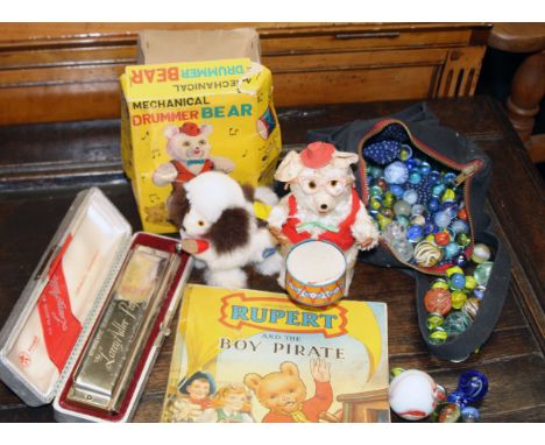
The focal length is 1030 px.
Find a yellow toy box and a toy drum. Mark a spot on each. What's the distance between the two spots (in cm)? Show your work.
Yellow toy box: at (195, 128), depth ≈ 91.9 cm
Toy drum: at (315, 273), depth ≈ 86.9 cm
Gap across the image ≈ 16.4 cm
Depth gap = 91.9 - 86.9 = 5.0 cm
Straight-line distance = √(gap across the image² + depth gap²) = √(16.4² + 5.0²) = 17.1 cm
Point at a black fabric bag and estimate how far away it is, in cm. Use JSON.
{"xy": [475, 205], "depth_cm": 95.5}
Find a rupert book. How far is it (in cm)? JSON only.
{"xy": [276, 360], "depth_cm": 89.2}
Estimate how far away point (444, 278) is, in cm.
94.0
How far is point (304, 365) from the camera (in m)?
0.89
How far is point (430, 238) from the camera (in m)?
0.96
